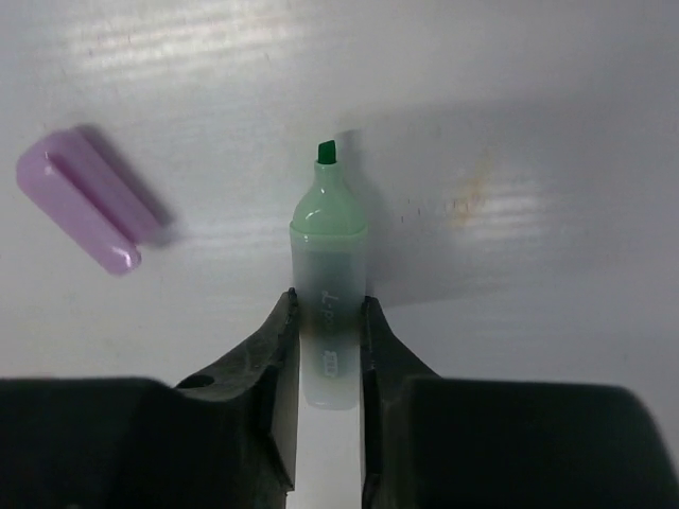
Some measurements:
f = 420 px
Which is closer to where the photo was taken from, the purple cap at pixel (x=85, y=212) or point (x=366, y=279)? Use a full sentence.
From the camera's viewpoint, the closer of the purple cap at pixel (x=85, y=212) and point (x=366, y=279) is the purple cap at pixel (x=85, y=212).

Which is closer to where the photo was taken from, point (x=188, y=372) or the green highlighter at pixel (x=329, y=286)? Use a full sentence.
From the camera's viewpoint, the closer of point (x=188, y=372) and the green highlighter at pixel (x=329, y=286) is the green highlighter at pixel (x=329, y=286).

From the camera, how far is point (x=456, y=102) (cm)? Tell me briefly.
Looking through the camera, point (x=456, y=102) is about 11.6 centimetres away.

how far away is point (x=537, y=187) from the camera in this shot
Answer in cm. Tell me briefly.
Point (x=537, y=187) sits 12.7 centimetres from the camera.

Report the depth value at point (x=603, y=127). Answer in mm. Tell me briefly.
Along the camera's viewing axis, point (x=603, y=127) is 117 millimetres out.

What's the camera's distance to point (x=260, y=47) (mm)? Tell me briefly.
Looking through the camera, point (x=260, y=47) is about 113 millimetres away.

